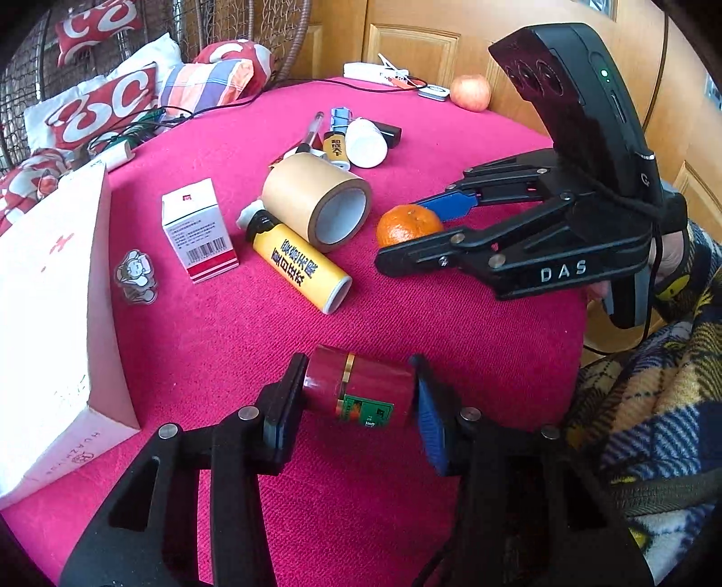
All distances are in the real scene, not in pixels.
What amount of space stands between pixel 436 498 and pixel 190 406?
12.0 cm

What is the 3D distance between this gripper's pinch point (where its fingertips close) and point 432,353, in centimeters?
4.0

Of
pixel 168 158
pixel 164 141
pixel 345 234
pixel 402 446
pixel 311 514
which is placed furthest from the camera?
pixel 164 141

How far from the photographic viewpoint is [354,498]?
93 mm

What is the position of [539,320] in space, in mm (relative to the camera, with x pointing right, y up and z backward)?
(120, -16, -155)

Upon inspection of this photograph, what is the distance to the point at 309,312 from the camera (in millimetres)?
147

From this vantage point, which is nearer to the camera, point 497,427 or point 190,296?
point 497,427

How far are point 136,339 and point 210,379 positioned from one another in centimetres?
5.9

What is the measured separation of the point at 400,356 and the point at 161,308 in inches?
5.58

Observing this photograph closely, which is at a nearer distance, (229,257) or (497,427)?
(497,427)

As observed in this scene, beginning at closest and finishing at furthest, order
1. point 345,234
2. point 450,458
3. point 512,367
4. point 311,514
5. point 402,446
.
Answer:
point 450,458 < point 311,514 < point 402,446 < point 512,367 < point 345,234

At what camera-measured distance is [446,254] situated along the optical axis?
12.6 cm

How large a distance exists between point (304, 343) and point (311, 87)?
558 mm

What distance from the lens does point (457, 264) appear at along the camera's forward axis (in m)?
0.126

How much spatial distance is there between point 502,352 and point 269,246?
0.148 m

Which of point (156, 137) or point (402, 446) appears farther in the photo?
point (156, 137)

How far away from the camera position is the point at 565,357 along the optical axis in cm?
13.9

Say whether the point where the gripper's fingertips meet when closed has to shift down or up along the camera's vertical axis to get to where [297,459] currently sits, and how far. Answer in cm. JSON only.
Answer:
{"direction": "down", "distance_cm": 3.5}

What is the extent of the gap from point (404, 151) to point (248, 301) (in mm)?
235

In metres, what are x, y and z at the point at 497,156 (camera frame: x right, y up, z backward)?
(0.188, 0.188, -0.304)

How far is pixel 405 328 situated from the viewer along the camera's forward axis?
0.478ft

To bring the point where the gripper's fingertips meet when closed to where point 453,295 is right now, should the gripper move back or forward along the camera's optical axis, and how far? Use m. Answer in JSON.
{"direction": "forward", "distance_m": 0.030}

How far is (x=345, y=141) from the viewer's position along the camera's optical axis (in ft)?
0.757

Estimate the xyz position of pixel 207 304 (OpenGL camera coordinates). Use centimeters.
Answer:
(-8.6, -0.4, -14.4)

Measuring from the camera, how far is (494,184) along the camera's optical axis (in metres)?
0.152

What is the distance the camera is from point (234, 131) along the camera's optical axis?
11.74 inches

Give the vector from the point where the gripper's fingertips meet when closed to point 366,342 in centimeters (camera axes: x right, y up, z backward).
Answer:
(0.5, 1.1, -0.9)
